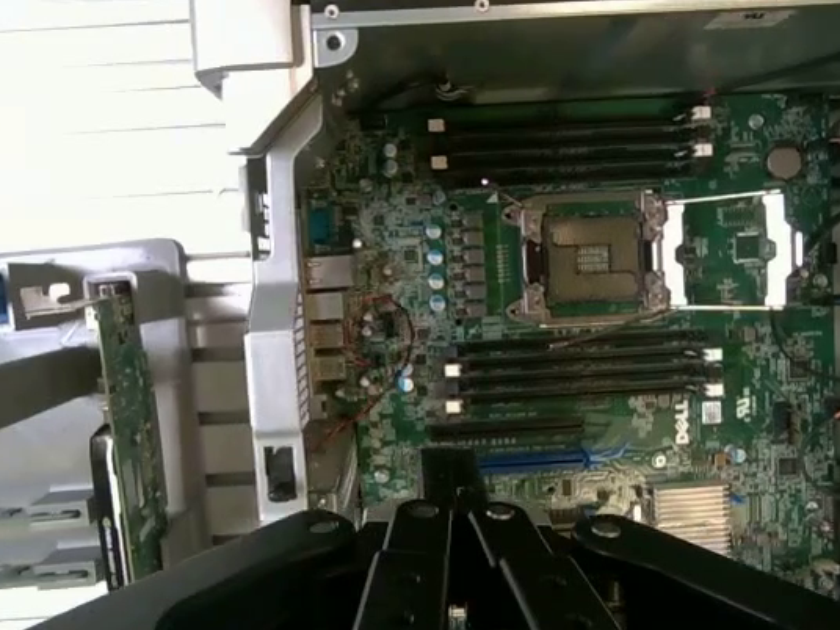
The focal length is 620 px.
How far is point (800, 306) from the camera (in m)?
0.355
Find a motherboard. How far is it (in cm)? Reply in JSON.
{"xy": [574, 290], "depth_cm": 35.5}
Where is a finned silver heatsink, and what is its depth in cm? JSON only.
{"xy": [691, 513], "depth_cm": 35.6}
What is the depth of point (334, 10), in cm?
20.3
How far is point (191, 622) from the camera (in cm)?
8.2
